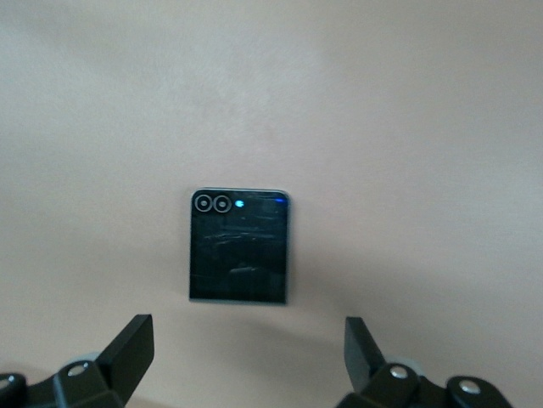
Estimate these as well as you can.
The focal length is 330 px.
### What's the distance from my viewpoint to the surface at (42, 224) in mm? Return JSON.
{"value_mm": 257}

### Calculate the distance from the surface at (517, 105) to the dark flip phone at (238, 246). In mm, please. Return JSON.
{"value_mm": 228}

### What depth does the camera see the surface at (498, 260) at in mm? Return JSON.
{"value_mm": 243}

